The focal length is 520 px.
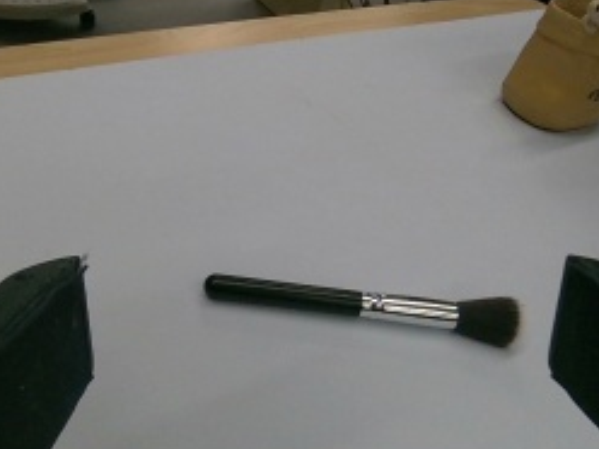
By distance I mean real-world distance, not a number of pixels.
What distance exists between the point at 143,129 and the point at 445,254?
205mm

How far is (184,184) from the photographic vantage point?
12.03 inches

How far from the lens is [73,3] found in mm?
1641

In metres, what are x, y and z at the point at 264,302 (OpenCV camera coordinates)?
(-0.017, 0.037, 0.246)

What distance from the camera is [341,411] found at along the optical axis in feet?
0.700

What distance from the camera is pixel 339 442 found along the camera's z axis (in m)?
0.203

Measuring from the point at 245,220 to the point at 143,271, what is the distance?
0.065 metres

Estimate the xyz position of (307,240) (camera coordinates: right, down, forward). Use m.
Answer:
(0.004, 0.009, 0.286)

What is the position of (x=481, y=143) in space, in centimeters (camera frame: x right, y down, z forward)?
(12.9, -5.7, 38.5)

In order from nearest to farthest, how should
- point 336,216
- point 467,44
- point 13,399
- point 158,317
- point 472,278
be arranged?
point 13,399
point 158,317
point 472,278
point 336,216
point 467,44

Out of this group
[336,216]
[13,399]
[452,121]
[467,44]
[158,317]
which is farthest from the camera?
[467,44]

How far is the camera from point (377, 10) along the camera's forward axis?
59.8 cm

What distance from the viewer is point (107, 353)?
216 mm

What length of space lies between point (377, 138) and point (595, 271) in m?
0.291

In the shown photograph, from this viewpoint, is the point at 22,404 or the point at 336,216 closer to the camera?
the point at 22,404

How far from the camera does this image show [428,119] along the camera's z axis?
0.400 meters

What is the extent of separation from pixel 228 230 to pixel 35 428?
213 millimetres

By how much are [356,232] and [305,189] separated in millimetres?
44

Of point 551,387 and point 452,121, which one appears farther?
point 452,121

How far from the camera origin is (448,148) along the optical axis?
14.72 inches

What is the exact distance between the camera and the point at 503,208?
33.1cm

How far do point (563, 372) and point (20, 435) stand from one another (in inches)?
3.49

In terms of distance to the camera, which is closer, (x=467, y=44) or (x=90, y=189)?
(x=90, y=189)
